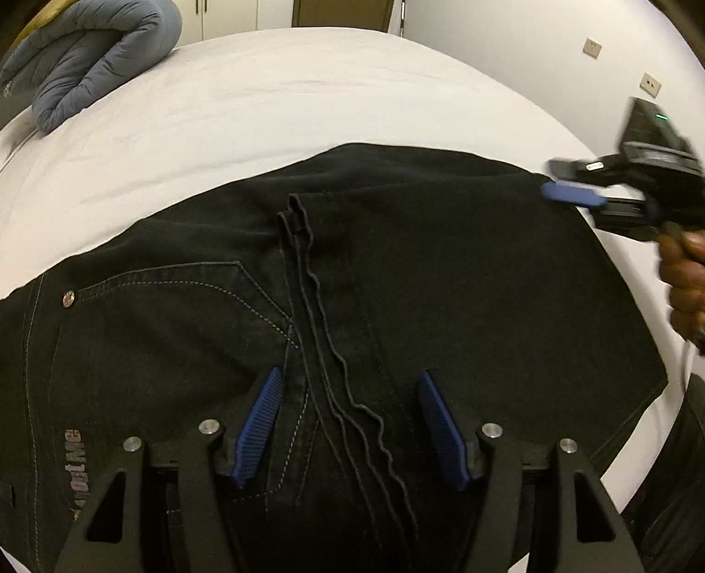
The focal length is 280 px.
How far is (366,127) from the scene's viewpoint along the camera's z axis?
236mm

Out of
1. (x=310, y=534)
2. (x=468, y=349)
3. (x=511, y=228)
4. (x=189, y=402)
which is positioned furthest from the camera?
(x=511, y=228)

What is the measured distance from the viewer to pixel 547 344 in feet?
0.40

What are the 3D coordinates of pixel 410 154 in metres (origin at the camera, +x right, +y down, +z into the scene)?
(0.042, -0.096, 0.189)

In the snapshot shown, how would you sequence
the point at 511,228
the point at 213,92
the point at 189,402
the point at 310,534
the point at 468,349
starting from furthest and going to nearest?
the point at 213,92
the point at 511,228
the point at 468,349
the point at 189,402
the point at 310,534

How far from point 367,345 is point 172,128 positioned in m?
0.29

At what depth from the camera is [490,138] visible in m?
0.28

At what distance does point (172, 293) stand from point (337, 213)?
9.5 cm

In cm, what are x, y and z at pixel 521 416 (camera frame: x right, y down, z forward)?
(7.7, 5.8, 10.4)

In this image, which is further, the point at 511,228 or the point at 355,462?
the point at 511,228

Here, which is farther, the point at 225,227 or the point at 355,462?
the point at 225,227

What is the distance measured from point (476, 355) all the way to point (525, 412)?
38mm

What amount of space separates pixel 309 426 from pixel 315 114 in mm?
268

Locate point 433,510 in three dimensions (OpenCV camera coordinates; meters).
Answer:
(0.031, 0.083, 0.079)

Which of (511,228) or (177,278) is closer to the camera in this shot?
(177,278)

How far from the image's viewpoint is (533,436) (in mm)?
98

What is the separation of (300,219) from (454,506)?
0.15m

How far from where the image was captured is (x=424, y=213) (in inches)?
6.01

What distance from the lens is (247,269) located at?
0.13m

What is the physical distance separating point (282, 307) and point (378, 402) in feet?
0.19

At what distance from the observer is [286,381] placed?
0.11 metres

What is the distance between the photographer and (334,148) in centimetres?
19.2

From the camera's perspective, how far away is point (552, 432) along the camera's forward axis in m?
0.10
